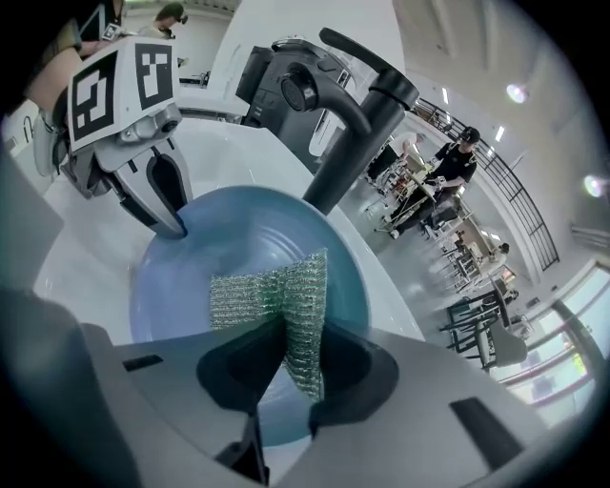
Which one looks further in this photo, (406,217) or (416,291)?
(406,217)

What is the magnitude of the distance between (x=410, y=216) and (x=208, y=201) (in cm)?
200.7

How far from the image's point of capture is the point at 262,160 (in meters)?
0.250

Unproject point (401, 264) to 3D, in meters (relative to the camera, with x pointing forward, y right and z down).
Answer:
(1.402, 1.111, 0.190)

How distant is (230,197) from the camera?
131 millimetres

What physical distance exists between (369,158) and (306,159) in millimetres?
1278

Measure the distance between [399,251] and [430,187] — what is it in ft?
2.659

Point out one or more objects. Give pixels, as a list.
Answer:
- scrubber (259, 295)

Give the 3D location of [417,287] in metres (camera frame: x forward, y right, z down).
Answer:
(1.312, 1.293, 0.445)

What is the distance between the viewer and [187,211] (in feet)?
0.413

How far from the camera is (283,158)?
25.9 cm

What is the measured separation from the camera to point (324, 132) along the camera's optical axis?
40.02 inches

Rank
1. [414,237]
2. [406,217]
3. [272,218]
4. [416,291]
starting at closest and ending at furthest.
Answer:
[272,218] → [416,291] → [406,217] → [414,237]

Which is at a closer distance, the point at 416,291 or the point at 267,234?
the point at 267,234

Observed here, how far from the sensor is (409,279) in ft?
4.259

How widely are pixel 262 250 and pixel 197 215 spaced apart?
0.282ft

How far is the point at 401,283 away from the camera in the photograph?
1184mm

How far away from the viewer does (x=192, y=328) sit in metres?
0.118
